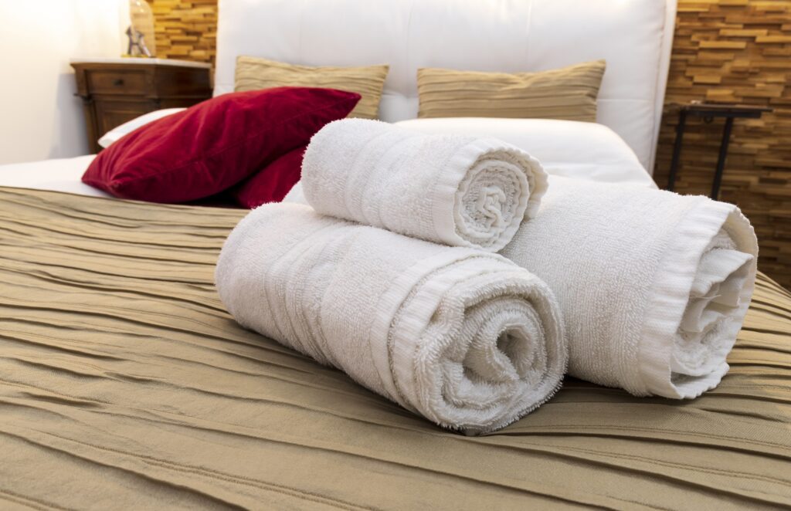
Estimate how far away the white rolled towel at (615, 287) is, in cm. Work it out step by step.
Endpoints: (502, 252), (759, 252)
Physical size ≈ 23.8 cm
Size in the image = 759 - 502 = 257 px
Focal length ≈ 600 px
Distance from the camera = focal length * physical size / size in the image = 600 * 23.8 / 257 = 55.6 cm
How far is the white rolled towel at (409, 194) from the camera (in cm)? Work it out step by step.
Endpoints: (301, 165), (540, 203)
Physical size ≈ 23.9 cm
Size in the image = sqrt((540 - 301)^2 + (203 - 165)^2) = 242 px
Distance from the camera = focal length * physical size / size in the image = 600 * 23.9 / 242 = 59.3 cm
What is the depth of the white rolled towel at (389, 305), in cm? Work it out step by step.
Endpoints: (237, 223), (559, 387)
Physical size ≈ 30.9 cm
Size in the image = sqrt((559 - 237)^2 + (387 - 223)^2) = 361 px
Distance from the camera = focal length * physical size / size in the image = 600 * 30.9 / 361 = 51.4 cm
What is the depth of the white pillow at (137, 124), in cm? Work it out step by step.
Endpoints: (99, 146), (180, 108)
Physical size ≈ 27.8 cm
Size in the image = sqrt((180 - 99)^2 + (146 - 108)^2) = 89 px
Distance from the camera = focal length * physical size / size in the image = 600 * 27.8 / 89 = 187.4 cm
